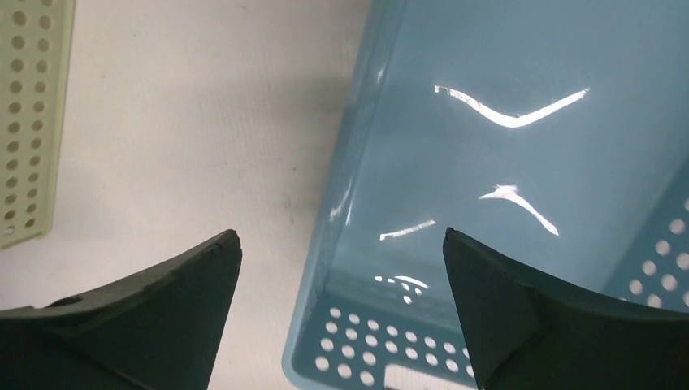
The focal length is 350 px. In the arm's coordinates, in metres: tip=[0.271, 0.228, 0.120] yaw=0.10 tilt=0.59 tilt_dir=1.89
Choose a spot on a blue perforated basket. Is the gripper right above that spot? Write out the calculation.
Blue perforated basket: pixel (513, 141)
Going straight down, the gripper lands at: (365, 176)
Error right in the image ≈ 0.097 m
Error up in the image ≈ 0.026 m
Image right, in the arm's axes = (cos(yaw), sin(yaw)) = (cos(0.10), sin(0.10)) = (0.995, 0.100)
Image up, in the arm's axes = (-sin(yaw), cos(yaw)) = (-0.100, 0.995)
Move = error right × image right + error up × image up = 0.097 × (0.995, 0.100) + 0.026 × (-0.100, 0.995) = (0.094, 0.036) m
Target = tip + move = (0.271, 0.228) + (0.094, 0.036) = (0.365, 0.264) m
Distance to move = √(0.094² + 0.036²) = 0.101 m
Lined up (within 0.02 m)? 0.101 ≥ 0.02, so no
